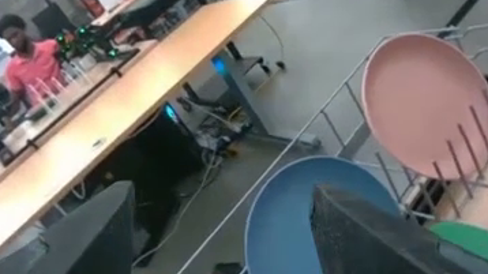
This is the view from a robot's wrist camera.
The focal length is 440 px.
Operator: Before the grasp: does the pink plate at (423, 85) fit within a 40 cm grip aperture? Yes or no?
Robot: yes
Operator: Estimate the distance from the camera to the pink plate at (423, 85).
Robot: The pink plate at (423, 85) has a depth from the camera of 58.1 cm.
